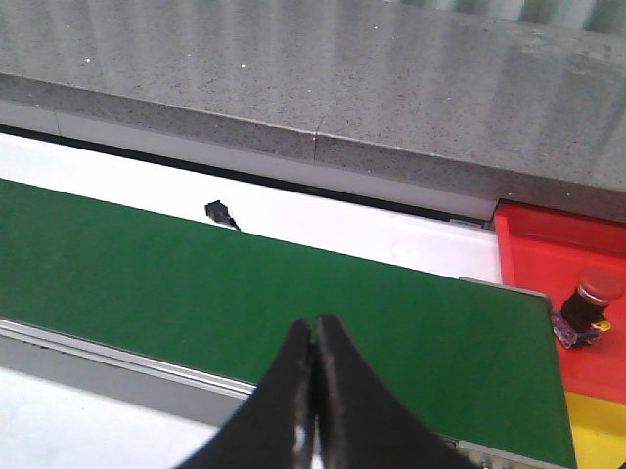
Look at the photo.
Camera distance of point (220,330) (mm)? 363mm
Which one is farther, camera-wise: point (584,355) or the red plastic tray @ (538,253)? the red plastic tray @ (538,253)
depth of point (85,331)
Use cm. 35.4cm
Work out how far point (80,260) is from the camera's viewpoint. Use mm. 409mm
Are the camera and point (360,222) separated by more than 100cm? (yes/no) no
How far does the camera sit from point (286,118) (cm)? 57.6cm
